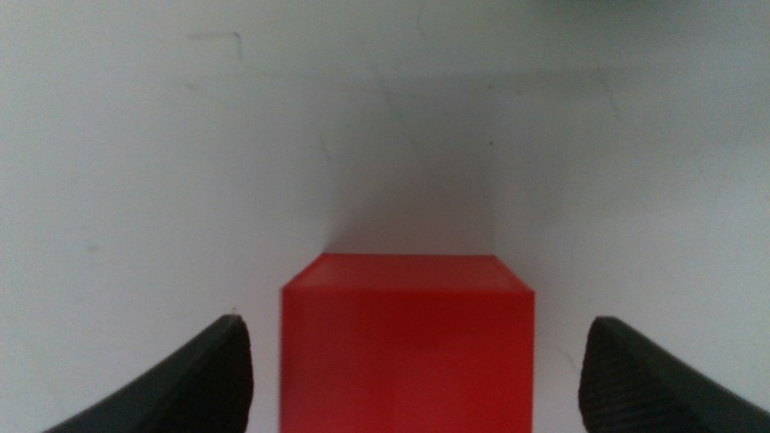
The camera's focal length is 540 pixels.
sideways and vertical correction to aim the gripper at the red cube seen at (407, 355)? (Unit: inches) Left 0.1 inches, up 0.4 inches.
